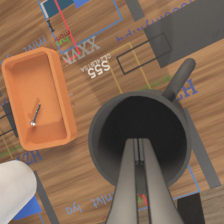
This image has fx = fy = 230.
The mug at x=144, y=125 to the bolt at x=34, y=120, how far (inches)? approximately 5.2 inches
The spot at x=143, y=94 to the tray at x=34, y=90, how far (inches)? approximately 6.4 inches
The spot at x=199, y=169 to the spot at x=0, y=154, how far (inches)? approximately 9.8 inches
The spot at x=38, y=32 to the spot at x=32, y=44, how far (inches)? approximately 0.6 inches
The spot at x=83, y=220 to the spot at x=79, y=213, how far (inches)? approximately 0.4 inches
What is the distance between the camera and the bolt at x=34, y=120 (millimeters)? approximately 274 millimeters
